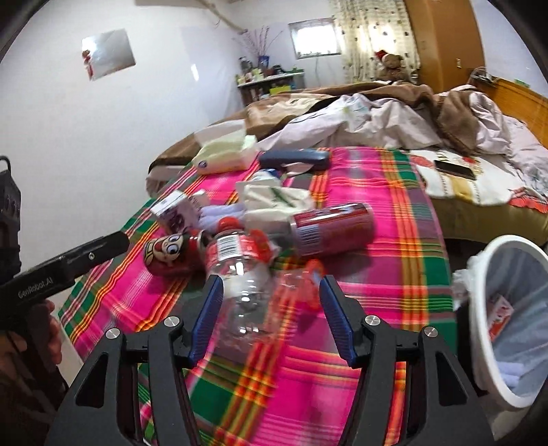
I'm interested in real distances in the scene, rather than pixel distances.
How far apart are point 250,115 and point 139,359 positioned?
107.3cm

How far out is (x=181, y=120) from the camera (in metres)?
1.543

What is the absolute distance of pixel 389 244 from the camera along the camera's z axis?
21.7cm

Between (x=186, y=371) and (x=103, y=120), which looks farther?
(x=103, y=120)

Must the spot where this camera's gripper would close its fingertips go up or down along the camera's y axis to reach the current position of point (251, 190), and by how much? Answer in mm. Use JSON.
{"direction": "up", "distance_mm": 81}

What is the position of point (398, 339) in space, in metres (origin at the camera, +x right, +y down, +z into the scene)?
(0.052, 0.045, 0.064)

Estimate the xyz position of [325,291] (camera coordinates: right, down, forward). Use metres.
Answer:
(0.029, 0.033, 0.102)

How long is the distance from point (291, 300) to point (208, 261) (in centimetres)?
8.9

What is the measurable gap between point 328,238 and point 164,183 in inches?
32.06

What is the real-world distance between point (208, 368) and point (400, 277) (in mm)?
208

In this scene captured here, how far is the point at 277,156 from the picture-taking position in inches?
15.92

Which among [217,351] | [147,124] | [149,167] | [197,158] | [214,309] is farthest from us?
[147,124]

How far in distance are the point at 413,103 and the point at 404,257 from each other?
0.751 m

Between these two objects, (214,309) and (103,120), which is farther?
(103,120)

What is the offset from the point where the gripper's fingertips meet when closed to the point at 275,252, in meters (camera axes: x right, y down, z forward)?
(0.007, -0.009, 0.104)

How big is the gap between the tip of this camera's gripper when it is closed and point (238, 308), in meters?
0.048

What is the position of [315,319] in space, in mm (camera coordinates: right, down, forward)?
(43, 84, 178)

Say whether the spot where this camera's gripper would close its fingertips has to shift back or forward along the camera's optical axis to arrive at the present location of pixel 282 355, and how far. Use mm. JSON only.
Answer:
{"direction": "forward", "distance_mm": 28}

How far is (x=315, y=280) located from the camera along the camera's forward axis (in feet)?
0.575

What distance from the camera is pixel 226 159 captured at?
438 mm

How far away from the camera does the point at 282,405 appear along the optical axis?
12.3 cm

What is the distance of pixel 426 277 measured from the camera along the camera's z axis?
17.1 cm

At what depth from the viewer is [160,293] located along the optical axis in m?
0.241

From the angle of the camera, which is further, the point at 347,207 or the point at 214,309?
the point at 347,207

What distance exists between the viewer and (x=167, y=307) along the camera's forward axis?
0.730 feet

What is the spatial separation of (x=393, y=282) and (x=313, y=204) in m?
0.138

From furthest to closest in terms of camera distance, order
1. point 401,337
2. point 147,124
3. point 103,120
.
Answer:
point 147,124, point 103,120, point 401,337
